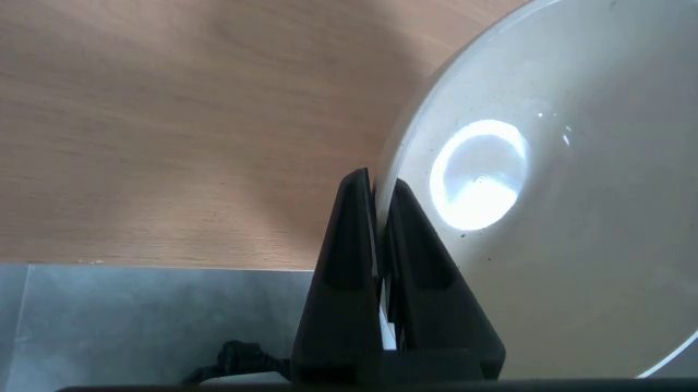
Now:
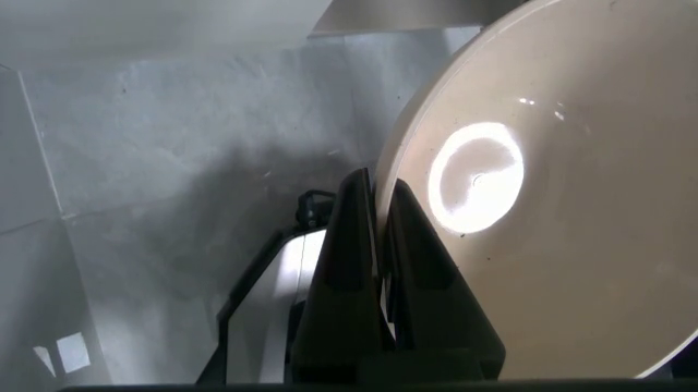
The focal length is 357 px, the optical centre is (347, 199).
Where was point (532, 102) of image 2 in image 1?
moved
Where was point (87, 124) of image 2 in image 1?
[71, 267]
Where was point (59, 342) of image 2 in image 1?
out of view
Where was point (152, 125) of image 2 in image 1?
[122, 275]
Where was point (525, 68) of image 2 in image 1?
moved
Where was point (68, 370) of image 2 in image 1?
out of view
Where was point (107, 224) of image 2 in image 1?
[50, 351]
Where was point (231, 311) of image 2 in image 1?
out of view
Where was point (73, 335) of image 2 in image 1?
out of view
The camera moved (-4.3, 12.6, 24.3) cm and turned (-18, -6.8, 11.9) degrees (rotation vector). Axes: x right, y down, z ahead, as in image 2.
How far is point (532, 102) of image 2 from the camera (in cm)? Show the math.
Match in image 1: it moved, so can't triangulate
Depth by eye ≈ 14.5 cm
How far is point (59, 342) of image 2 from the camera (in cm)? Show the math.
Match in image 1: out of view, so can't triangulate
Depth by eye ≈ 53.1 cm
